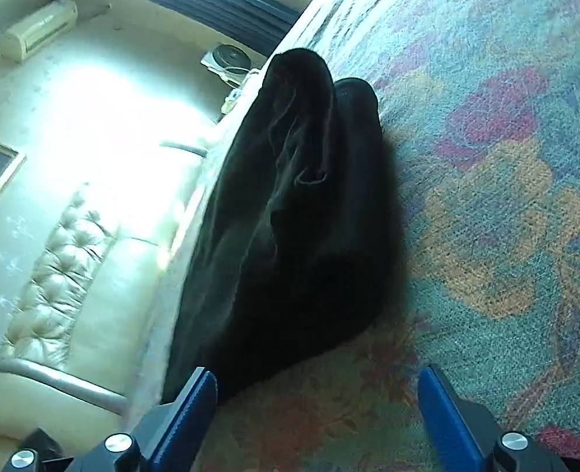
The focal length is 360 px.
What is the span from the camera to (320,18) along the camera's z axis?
740mm

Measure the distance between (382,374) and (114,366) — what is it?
1.233 metres

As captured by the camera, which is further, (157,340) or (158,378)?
(157,340)

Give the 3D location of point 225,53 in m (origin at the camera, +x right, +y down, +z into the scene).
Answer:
(-0.537, -1.483, 2.619)

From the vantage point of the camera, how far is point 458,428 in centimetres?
7.3

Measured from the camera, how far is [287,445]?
17.0cm

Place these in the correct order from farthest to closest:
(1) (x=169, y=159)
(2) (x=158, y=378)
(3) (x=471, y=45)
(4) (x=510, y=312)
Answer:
(1) (x=169, y=159) > (2) (x=158, y=378) > (3) (x=471, y=45) > (4) (x=510, y=312)

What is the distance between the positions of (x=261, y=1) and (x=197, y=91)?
950 millimetres

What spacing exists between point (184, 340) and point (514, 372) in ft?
0.875

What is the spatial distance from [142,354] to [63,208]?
3.422ft

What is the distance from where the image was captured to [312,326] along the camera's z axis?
170 mm

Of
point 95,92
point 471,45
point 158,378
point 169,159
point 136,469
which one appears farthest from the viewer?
point 95,92

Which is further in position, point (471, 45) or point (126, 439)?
point (471, 45)

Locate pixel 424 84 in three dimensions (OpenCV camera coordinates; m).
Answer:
(0.082, -0.098, 0.202)

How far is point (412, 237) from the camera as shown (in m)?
0.158

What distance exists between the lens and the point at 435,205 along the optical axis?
15.1 centimetres

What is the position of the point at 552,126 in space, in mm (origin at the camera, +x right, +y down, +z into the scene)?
(96, -45, 104)

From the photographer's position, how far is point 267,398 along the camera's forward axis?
21.2cm

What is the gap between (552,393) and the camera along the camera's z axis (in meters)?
0.071

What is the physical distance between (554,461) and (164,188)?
1728 mm

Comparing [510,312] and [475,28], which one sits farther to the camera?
[475,28]

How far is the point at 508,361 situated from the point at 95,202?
1736 millimetres

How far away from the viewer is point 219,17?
2636 mm
